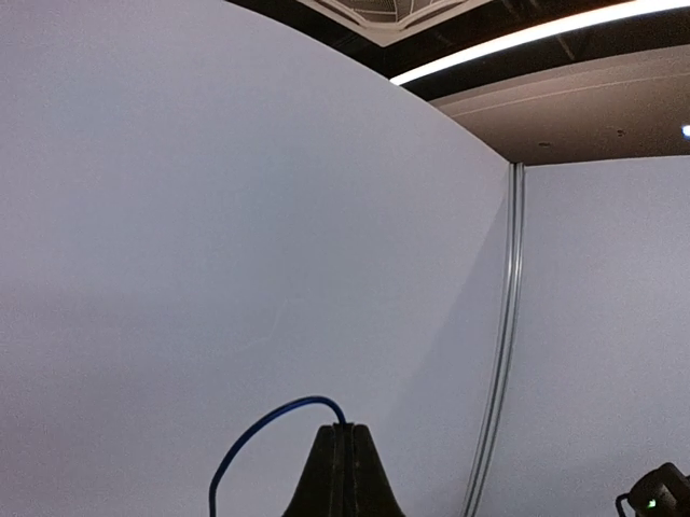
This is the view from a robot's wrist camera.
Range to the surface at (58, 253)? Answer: 26.4cm
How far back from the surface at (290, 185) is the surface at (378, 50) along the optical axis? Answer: 227.0cm
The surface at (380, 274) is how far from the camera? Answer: 50.7cm
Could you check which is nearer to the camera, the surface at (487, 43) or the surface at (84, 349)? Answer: the surface at (84, 349)
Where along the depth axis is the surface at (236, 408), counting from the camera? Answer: 38.0cm
